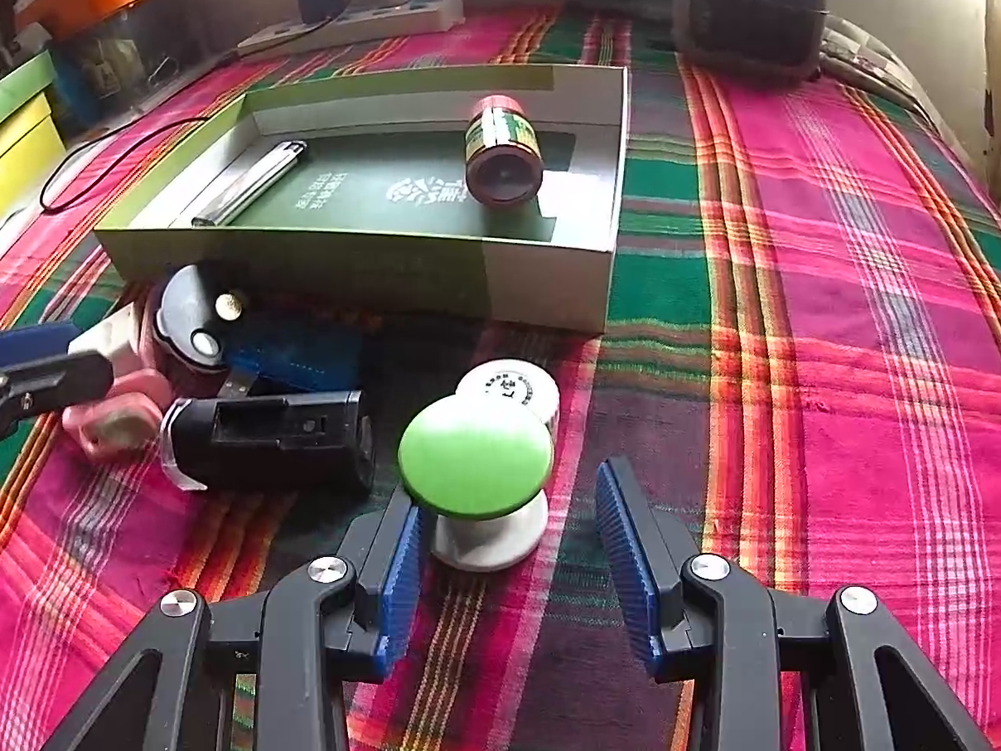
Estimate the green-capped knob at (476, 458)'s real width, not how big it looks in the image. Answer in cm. 3.4 centimetres
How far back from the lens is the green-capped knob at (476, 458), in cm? 10.8 centimetres
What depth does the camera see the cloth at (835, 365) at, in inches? 5.9 inches
